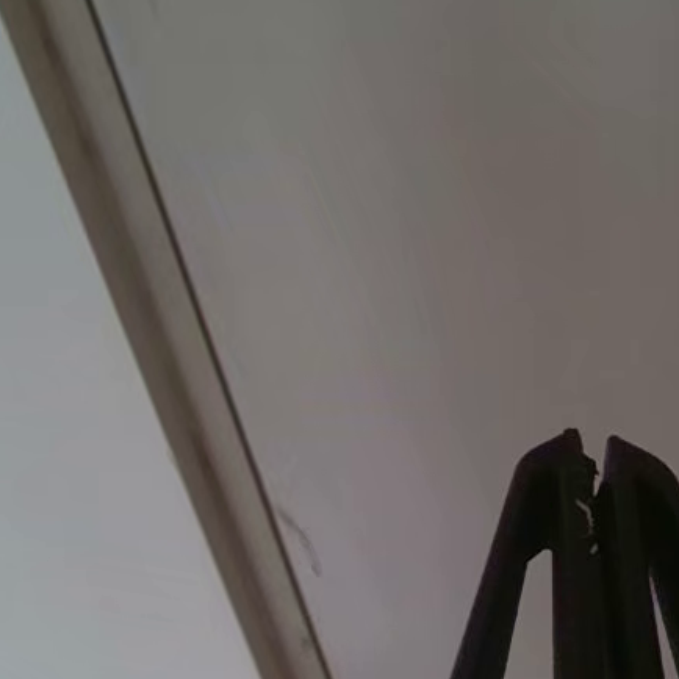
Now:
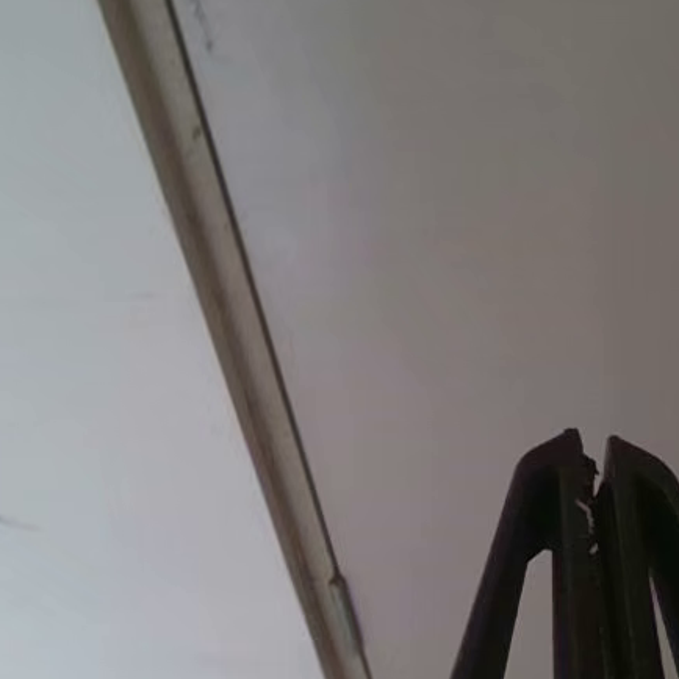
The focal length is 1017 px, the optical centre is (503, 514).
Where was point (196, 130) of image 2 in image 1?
[305, 642]
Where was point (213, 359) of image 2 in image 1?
out of view
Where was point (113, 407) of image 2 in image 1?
out of view
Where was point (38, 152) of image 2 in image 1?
out of view
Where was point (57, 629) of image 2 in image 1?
out of view
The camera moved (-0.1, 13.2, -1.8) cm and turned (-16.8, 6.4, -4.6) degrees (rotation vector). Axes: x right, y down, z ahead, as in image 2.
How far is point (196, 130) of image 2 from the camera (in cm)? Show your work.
Same point in image 1: (305, 642)
Lens distortion: small
With the camera's turn undone = (305, 642) rotated by (16.8, -6.4, 4.6) degrees = (183, 319)
Disparity in y = 319 - 130 = 189 px
Pixels from centre = 319 - 514 = -195 px
Depth = (focal length * move down - pixels from centre * move ahead) / disparity = (1017 * 13.2 - (-195) * (-1.8)) / 189 = (13424.4 - 351) / 189 = 13073.4 / 189 = 69.2 cm
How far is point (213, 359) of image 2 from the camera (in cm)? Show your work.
Same point in image 1: out of view, so can't triangulate
Estimated depth ~ 76.2 cm
